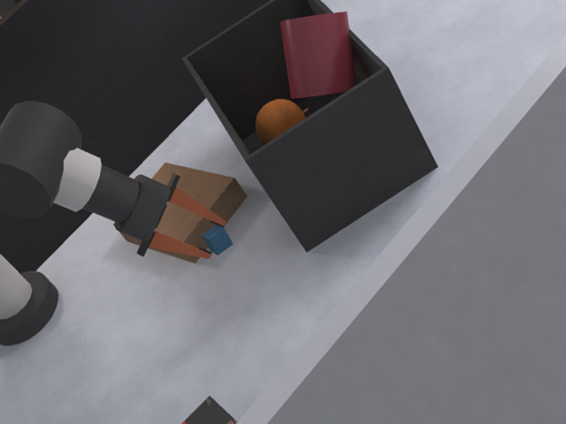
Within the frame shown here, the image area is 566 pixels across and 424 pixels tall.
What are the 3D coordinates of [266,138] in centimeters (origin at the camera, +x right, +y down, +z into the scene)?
(-2.3, -10.3, 136.7)

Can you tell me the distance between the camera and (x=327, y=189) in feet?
3.97

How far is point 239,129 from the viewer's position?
146.9 centimetres

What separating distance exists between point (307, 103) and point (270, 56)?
0.10 meters

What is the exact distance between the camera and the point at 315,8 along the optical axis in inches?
53.71

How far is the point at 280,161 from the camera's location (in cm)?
116.4

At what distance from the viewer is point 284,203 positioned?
1199 millimetres

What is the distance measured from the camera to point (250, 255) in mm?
1298

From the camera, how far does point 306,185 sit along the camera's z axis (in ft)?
3.92

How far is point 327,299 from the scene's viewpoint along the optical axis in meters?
1.18

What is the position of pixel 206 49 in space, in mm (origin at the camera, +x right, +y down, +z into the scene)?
(-108, -228, 1382)

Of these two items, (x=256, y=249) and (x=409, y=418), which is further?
(x=256, y=249)

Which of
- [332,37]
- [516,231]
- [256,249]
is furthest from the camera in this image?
[256,249]

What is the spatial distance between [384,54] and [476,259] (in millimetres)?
816

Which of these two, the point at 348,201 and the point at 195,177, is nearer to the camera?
the point at 348,201

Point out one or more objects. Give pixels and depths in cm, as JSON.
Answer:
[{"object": "mug", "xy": [318, 55], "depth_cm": 121.2}]

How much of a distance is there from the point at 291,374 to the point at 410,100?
0.80m

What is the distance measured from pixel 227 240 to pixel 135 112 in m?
0.60
